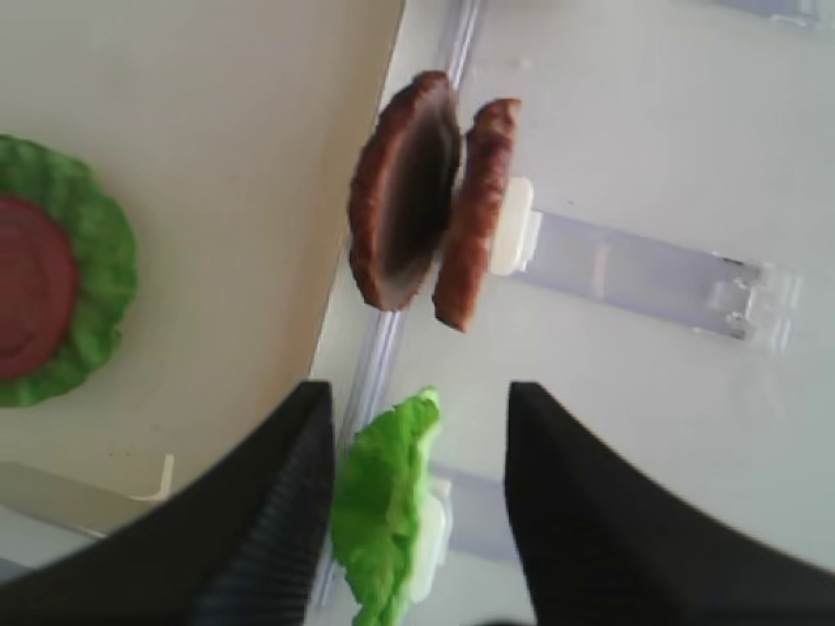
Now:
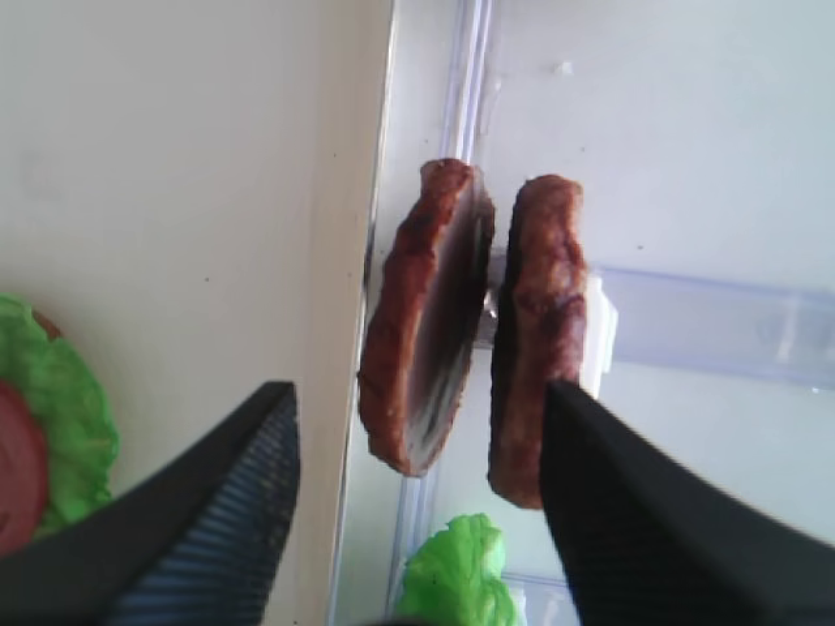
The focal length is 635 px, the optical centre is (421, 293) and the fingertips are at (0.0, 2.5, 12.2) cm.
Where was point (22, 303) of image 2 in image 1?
[88, 167]
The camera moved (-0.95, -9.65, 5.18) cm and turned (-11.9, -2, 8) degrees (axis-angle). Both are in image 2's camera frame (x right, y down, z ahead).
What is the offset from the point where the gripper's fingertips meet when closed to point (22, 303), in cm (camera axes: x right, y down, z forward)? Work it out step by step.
Match in image 1: (88, 167)
Lens distortion: small
Corrected for the turn = (88, 167) rotated by (11.9, 2, -8) degrees = (74, 76)
Parallax in y = 76 − 303 = -227 px
Pixels from centre = 76 − 293 = -217 px
Depth = (focal length × move down − pixels from centre × move ahead) / parallax = (635 × (-9.65) − (-217) × 5.18) / (-227) = (-6127.75 − (-1124.06)) / (-227) = -5003.69 / (-227) = 22.0 cm
Right of the camera ≈ -13.6 cm
Down from the camera ≈ 0.3 cm
Offset = (right, down, depth) − fingertips = (-13.6, 0.3, 22.0) − (0.0, 2.5, 12.2) = (-13.6, -2.2, 9.8) cm
Is that point where the fingertips would close? no
